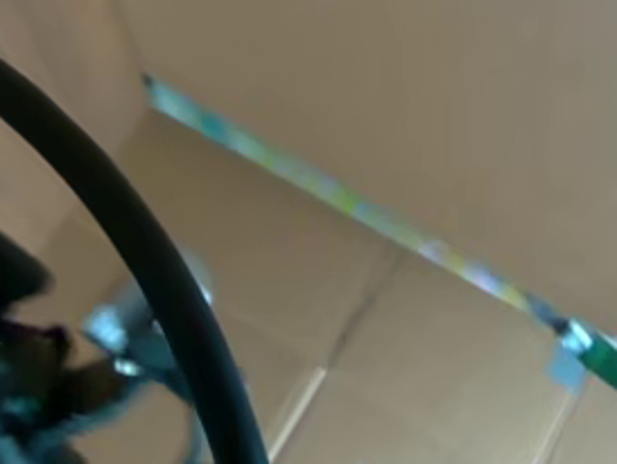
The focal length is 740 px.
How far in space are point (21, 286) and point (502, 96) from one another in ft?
1.756

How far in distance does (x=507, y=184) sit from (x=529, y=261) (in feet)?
0.518

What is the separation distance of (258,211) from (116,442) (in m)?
0.386

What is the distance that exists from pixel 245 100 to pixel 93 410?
77.8 cm

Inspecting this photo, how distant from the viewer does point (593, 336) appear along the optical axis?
102.1cm

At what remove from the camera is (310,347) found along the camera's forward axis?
1.017 metres

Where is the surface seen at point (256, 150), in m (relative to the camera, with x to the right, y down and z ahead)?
(-0.079, -0.119, 1.103)

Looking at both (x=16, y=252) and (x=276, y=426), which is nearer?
(x=16, y=252)

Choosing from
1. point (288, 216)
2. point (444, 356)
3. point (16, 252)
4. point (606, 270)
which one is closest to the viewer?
point (16, 252)

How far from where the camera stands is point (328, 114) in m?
0.905

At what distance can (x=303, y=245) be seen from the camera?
3.524 feet

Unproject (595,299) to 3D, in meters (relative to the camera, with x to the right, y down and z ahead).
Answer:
(0.356, 0.085, 0.923)

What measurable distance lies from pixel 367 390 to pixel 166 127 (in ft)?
1.656

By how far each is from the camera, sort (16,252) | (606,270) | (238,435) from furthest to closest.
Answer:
(606,270), (16,252), (238,435)

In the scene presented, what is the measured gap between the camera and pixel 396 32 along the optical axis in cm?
71.5

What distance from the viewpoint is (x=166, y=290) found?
0.287 feet

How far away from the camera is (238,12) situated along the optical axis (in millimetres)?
827

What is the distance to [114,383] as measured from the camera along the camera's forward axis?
0.248 metres

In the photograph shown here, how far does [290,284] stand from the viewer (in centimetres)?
105.3

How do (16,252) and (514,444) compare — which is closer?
(16,252)

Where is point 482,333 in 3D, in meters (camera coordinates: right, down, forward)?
(0.242, 0.143, 1.030)

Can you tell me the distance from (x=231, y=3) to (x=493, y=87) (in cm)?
30.2

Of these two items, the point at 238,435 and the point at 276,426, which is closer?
the point at 238,435
